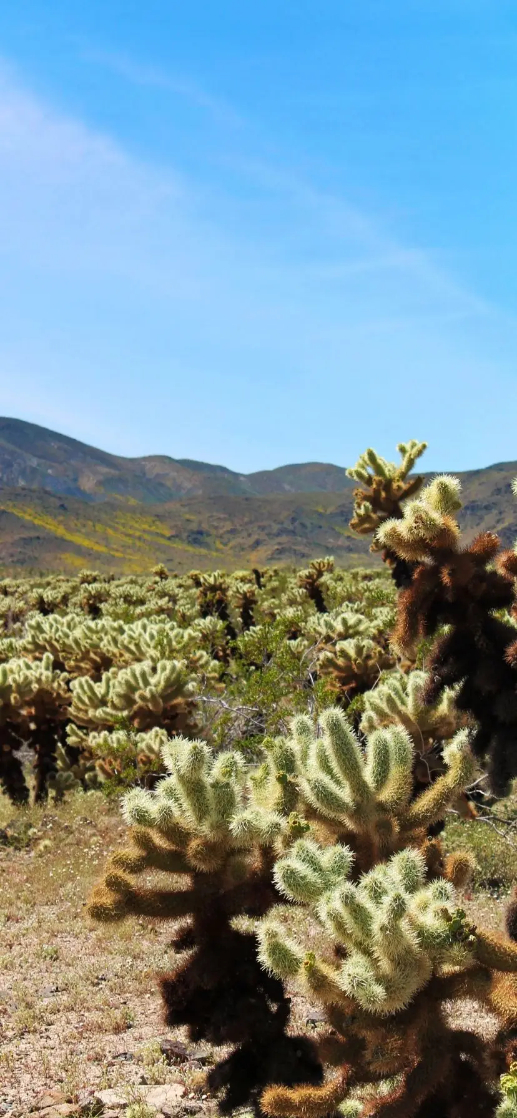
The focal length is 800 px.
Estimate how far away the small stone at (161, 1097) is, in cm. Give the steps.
Endpoints: (142, 1089), (186, 1089)
True size ≈ 24.6 cm
Size in the image = 186 - 142 = 44 px
Distance from the camera = focal length × true size / size in the image = 800 × 24.6 / 44 = 447.3 cm
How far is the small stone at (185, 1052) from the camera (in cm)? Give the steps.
Endpoints: (160, 1048), (211, 1058)
True size ≈ 33.1 cm
Size in the image = √((211 - 160)² + (1058 - 1048)²) = 52 px
Distance from the camera = focal length × true size / size in the image = 800 × 33.1 / 52 = 509.2 cm
